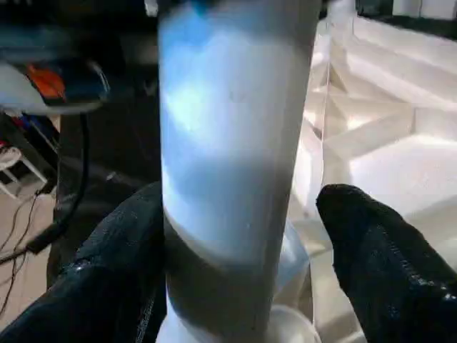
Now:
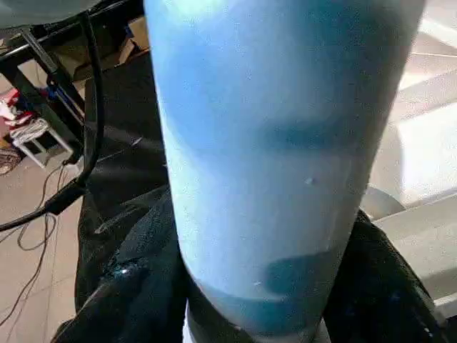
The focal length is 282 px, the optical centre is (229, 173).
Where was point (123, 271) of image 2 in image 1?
on the gripper
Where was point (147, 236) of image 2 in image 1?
on the gripper
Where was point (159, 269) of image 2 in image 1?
on the gripper
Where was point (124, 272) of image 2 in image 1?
on the gripper
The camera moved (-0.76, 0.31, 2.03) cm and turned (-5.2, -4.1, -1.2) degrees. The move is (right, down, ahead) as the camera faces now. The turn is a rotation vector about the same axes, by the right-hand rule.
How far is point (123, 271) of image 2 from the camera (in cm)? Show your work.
Same point in image 1: it moves with the camera, so can't triangulate
Depth ≈ 6.2 cm
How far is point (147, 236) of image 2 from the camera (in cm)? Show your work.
Same point in image 1: it moves with the camera, so can't triangulate
Depth ≈ 7.1 cm
